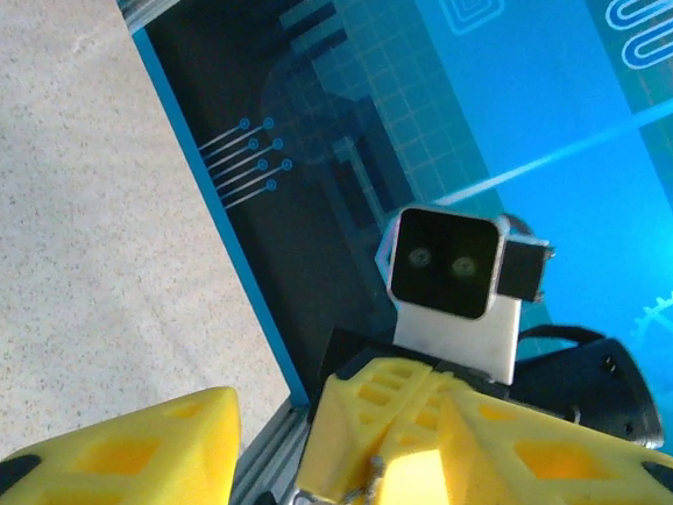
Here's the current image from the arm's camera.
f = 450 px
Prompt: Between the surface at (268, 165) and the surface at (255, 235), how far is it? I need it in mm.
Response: 120

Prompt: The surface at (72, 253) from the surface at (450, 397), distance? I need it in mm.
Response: 467

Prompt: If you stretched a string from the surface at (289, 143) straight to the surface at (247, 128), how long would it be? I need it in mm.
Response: 79

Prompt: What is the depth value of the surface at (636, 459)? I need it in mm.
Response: 64

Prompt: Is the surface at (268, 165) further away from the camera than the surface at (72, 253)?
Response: Yep

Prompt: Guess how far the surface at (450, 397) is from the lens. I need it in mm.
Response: 86

